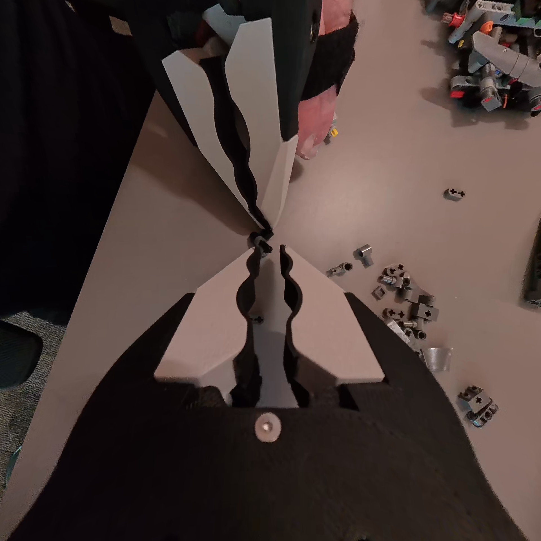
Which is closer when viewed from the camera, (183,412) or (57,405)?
(183,412)

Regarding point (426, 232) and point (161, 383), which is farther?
point (426, 232)

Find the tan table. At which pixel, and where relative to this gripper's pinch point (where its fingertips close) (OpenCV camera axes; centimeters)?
(366, 181), offset (7.6, -5.6, 2.9)

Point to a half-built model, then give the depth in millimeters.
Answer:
(494, 67), 177 millimeters

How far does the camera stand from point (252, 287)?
114mm

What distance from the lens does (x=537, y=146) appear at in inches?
7.76

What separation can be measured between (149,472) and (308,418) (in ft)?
0.108

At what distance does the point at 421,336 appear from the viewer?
6.69 inches

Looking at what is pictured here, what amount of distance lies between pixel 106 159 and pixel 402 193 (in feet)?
0.818

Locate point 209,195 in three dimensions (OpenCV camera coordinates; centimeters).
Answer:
(-4.6, -5.6, 16.9)

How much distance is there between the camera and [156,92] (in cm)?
17.0

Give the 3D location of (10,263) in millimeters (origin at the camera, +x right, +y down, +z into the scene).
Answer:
(-206, -5, 179)

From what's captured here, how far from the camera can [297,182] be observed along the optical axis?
176 mm

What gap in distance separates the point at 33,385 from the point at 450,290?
1241 mm

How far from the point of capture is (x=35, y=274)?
0.201 meters

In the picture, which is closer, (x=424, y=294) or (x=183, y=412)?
(x=183, y=412)

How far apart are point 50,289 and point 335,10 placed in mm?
311

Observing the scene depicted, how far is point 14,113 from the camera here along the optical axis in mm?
145

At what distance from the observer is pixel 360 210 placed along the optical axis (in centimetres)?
17.9
